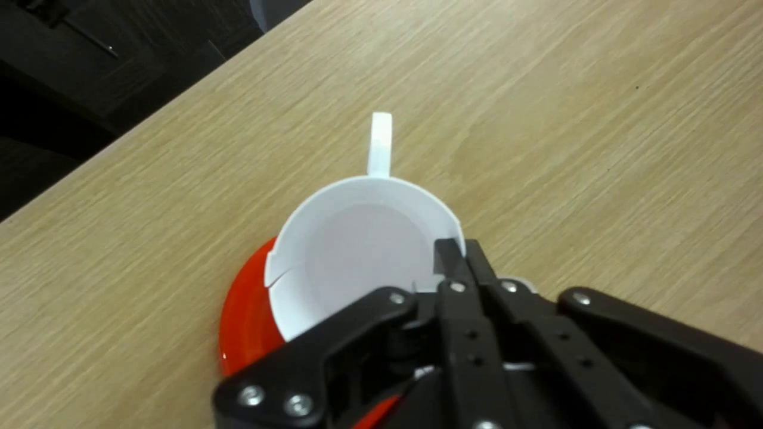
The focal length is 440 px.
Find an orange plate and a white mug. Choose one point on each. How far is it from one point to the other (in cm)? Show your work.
Orange plate: at (250, 335), depth ≈ 25.1 cm
White mug: at (353, 246), depth ≈ 18.3 cm
Gap in the image plane ≈ 8.5 cm
Depth gap = 25.1 - 18.3 = 6.8 cm
Distance = √(gap in the image plane² + depth gap²) = √(8.5² + 6.8²) = 10.9 cm
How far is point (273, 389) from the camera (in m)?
0.086
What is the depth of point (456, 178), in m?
0.282
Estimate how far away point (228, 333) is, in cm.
24.9
